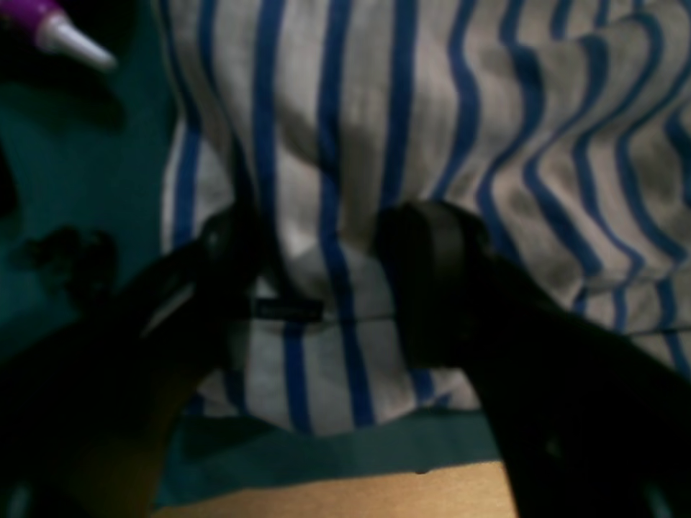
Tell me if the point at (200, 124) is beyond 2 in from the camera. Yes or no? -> yes
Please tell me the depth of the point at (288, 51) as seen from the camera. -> approximately 4.1 in
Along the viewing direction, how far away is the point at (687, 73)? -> approximately 4.8 in
